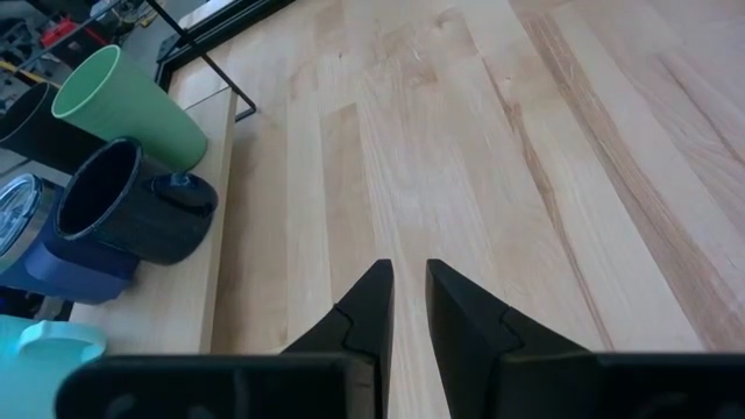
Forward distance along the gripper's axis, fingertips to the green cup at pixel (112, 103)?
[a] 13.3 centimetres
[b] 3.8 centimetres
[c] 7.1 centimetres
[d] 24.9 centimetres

[d]

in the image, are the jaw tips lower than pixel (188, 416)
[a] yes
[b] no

[b]

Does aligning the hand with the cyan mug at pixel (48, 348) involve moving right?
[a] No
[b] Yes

[a]

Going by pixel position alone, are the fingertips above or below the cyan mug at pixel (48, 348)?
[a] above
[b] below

[a]

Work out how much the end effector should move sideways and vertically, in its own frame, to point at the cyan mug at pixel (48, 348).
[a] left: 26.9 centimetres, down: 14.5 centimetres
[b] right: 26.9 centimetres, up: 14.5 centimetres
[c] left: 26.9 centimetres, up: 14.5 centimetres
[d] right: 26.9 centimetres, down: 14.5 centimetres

[a]

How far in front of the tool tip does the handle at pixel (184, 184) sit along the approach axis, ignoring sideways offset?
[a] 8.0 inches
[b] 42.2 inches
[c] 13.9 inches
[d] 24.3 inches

[a]

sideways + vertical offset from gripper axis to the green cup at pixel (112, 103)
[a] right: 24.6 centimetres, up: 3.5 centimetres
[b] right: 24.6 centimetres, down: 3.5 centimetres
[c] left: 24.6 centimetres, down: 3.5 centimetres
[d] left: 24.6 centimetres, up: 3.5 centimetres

[d]

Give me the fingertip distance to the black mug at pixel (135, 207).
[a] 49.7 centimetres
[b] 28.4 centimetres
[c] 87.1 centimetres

[b]

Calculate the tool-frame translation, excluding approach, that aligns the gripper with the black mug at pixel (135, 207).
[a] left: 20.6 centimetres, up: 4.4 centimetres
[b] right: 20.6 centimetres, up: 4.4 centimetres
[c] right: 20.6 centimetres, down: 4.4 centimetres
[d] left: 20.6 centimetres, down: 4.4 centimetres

[d]

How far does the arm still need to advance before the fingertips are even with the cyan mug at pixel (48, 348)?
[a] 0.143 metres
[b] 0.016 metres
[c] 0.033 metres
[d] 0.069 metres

[a]

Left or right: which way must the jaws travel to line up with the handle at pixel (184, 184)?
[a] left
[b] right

[a]

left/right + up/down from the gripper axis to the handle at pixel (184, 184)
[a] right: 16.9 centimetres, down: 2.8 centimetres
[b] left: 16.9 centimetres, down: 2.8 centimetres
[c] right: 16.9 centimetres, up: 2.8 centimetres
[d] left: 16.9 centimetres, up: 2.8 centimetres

[b]

